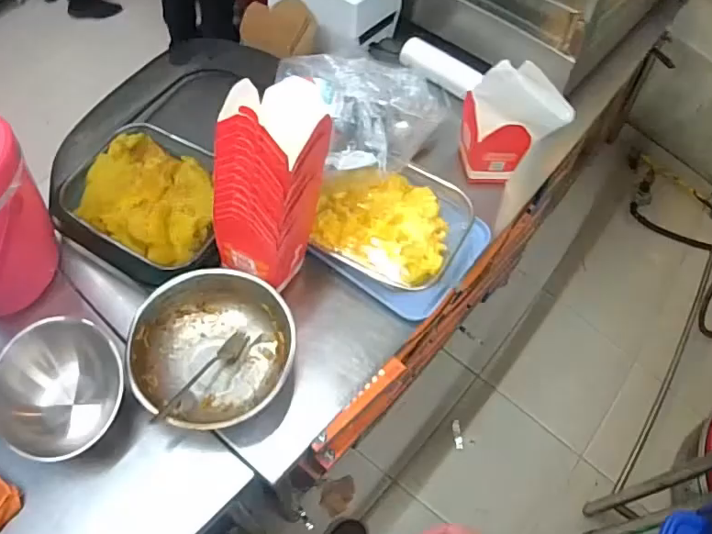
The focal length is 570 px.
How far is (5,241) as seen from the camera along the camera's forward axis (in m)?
0.621

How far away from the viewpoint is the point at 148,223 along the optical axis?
2.567 feet

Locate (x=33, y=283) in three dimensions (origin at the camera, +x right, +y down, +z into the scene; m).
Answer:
(-0.463, 0.017, 0.719)

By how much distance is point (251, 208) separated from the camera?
0.648 metres

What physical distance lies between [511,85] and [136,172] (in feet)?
1.935

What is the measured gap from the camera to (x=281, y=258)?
712 millimetres

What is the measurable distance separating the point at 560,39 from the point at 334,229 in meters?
0.599

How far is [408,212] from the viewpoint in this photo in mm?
839

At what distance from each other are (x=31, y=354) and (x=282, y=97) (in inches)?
17.94

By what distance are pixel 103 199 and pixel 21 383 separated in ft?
1.036

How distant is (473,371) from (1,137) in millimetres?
1347

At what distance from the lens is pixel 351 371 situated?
2.477ft

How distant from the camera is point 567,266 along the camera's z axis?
5.906 feet

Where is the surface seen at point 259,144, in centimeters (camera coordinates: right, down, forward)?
(-10.0, -12.9, 57.6)

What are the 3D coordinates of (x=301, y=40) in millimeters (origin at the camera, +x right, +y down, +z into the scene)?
(-94, -422, 987)

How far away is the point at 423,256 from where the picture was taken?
0.792 meters

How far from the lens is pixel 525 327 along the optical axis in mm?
1671
